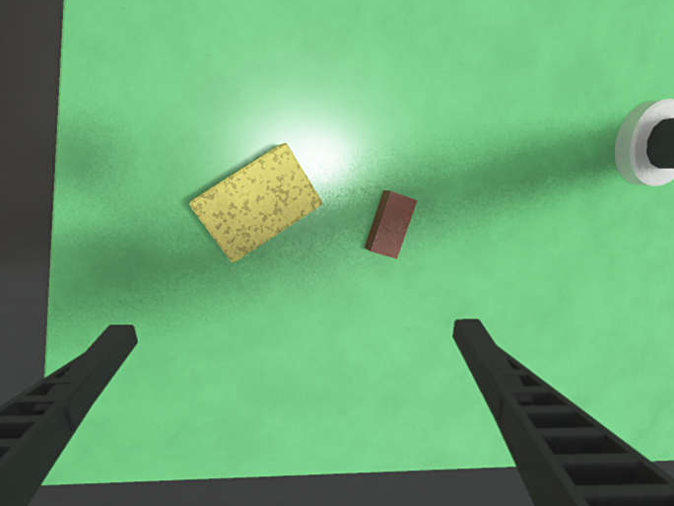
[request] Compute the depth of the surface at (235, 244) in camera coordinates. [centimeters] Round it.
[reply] Around 31 cm.
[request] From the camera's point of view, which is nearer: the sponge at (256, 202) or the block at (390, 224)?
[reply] The sponge, I think.
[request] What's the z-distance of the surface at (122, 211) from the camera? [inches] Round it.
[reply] Roughly 12 in.
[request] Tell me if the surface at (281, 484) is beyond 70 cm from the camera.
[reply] Yes.
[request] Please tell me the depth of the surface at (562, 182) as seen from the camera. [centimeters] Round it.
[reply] About 42 cm.
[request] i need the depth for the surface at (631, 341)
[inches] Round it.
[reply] The camera is 20 in from the surface at (631, 341).
